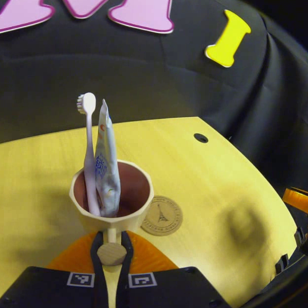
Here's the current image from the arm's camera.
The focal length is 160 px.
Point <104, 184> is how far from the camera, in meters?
I'd say 0.13 m.
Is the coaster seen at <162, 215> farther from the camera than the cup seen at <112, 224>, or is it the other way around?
I think the coaster.
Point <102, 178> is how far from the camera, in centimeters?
Point <102, 178> sits about 13 cm away.
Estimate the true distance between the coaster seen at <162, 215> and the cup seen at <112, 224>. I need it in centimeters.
That's roughly 18 cm.
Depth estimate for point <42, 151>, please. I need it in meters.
Close to 0.29 m.
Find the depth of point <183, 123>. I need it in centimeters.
About 58 cm from the camera.
